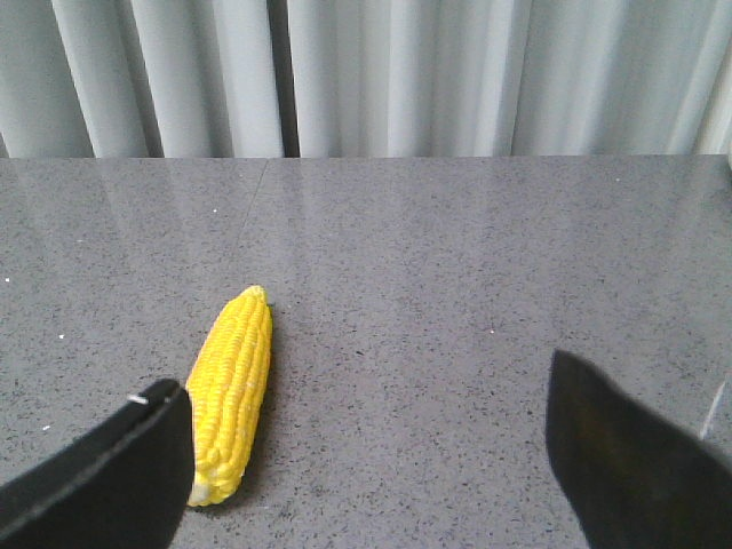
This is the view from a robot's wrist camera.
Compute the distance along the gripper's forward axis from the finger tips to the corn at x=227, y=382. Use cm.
Approx. 19.0 cm.
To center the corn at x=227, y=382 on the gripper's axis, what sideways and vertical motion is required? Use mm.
Left 85 mm / down 114 mm.
